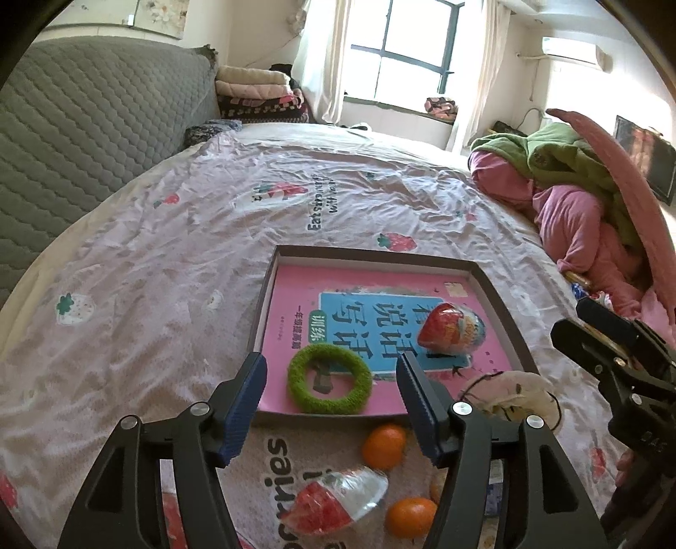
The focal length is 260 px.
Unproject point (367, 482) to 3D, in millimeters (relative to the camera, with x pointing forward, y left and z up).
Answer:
(134, -21, -124)

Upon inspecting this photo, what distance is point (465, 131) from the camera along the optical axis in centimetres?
219.1

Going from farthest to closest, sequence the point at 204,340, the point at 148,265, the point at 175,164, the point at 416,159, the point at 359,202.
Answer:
the point at 416,159 > the point at 175,164 > the point at 359,202 > the point at 148,265 > the point at 204,340

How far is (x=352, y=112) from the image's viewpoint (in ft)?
7.40

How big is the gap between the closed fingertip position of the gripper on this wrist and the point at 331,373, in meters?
0.12

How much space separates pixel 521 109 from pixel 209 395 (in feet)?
12.50

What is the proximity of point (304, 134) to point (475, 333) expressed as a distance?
121.7cm

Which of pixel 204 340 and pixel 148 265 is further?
pixel 148 265

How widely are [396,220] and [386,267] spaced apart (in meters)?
0.17

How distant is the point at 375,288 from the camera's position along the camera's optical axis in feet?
1.11

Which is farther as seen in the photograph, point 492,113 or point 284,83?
point 492,113

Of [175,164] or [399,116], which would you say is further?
[399,116]

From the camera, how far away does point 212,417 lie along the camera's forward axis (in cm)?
6.9

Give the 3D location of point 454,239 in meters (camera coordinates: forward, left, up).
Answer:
(0.481, -0.244, 0.101)

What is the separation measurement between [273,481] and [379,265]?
0.972 feet

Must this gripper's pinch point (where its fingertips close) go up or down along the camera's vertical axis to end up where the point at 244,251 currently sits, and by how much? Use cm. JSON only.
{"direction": "up", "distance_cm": 9.1}

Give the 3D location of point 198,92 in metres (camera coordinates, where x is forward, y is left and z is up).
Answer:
(0.919, 0.697, 1.016)

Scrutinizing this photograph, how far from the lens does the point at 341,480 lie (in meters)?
0.13

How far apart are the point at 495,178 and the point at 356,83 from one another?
2.77m

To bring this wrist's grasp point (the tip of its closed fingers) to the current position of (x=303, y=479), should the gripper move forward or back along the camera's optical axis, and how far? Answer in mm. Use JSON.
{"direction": "forward", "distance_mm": 34}

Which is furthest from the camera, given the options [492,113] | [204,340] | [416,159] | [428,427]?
[492,113]

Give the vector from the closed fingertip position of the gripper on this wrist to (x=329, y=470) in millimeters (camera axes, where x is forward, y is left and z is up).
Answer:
(42, 4, -110)

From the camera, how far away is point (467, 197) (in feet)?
2.17

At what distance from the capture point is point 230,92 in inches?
48.60

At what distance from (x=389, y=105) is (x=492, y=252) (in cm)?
258.8

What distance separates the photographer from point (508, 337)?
0.28 metres

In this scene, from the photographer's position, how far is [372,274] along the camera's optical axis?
0.36 meters
